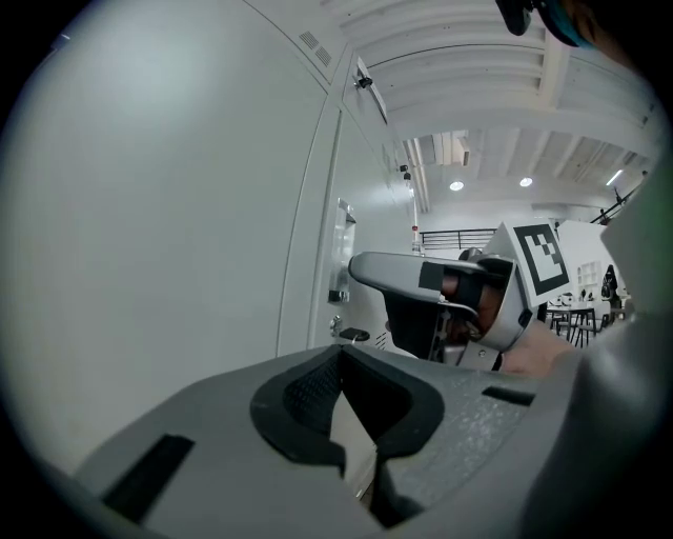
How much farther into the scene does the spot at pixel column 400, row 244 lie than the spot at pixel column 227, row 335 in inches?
14.2in
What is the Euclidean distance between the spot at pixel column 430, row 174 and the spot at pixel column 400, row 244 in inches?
236.9in
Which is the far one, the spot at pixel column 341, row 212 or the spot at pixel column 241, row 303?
The spot at pixel column 341, row 212
